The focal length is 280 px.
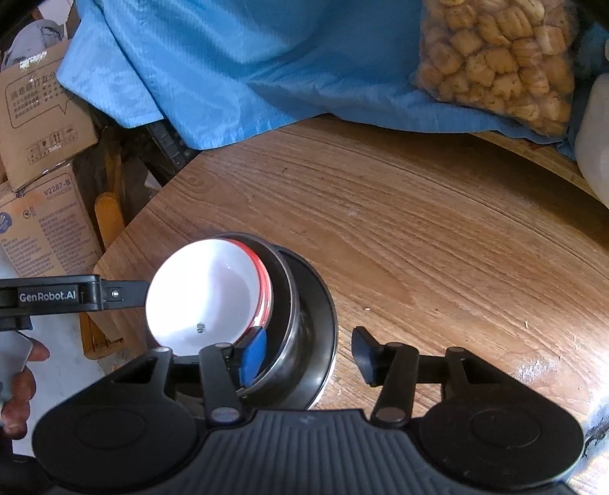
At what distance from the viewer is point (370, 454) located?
44 mm

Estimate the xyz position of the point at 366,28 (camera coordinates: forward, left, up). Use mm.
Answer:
(253, -73, 289)

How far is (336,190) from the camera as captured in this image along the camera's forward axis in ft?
0.965

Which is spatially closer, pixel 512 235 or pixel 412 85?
pixel 512 235

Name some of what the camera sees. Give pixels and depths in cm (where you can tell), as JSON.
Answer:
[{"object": "white container", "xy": [594, 145]}, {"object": "white bowl", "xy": [209, 301]}, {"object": "dark steel plate", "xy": [324, 320], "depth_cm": 19.2}, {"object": "steel bowl", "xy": [289, 343], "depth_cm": 16.4}]

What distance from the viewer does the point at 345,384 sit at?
19.6 cm

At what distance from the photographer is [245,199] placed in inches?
12.64

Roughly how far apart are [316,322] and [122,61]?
0.392 meters

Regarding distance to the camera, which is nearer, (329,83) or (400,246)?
(400,246)

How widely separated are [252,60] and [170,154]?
196 mm

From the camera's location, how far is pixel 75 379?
882 mm

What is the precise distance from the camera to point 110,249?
1.142 ft

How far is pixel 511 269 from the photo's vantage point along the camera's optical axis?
0.203 meters

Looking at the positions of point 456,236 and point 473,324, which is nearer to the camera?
point 473,324

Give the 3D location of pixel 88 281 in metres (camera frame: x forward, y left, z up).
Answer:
(0.135, 0.132, -0.010)

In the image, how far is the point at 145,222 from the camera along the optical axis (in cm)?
35.2

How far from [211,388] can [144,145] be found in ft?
2.372

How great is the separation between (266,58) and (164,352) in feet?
1.288
